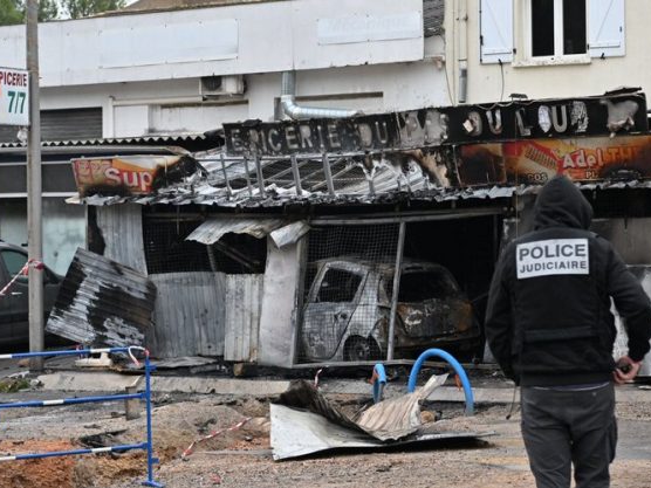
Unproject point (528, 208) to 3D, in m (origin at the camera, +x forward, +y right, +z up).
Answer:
(15.06, 2.45, 0.42)

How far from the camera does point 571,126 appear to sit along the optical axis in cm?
1447

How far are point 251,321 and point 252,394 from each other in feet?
5.39

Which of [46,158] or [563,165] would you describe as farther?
[46,158]

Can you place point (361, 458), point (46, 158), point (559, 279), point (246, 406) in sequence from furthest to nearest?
point (46, 158)
point (246, 406)
point (361, 458)
point (559, 279)

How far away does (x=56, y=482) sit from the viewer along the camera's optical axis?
32.4 ft

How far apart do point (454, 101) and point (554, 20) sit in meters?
1.99

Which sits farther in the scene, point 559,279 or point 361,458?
point 361,458

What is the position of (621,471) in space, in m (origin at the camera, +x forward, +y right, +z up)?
(9.22, 2.18, -1.68)

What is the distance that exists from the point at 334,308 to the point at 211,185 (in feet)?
8.87

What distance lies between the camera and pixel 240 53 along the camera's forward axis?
21429 millimetres

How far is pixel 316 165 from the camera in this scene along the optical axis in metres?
17.4

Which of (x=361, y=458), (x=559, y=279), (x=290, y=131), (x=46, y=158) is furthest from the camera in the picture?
(x=46, y=158)

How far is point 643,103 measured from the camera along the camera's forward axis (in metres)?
14.0

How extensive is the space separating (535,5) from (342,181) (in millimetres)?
5257

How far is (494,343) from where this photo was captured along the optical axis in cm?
629

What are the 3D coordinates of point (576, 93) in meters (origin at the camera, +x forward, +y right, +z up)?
(19.27, 3.88, 2.33)

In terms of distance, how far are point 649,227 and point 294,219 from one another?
453cm

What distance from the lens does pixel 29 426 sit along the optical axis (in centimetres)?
1335

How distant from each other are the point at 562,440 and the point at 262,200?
10504mm

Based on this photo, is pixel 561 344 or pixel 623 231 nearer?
pixel 561 344

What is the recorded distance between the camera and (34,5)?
54.8 feet

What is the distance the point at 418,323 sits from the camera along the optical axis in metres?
15.7
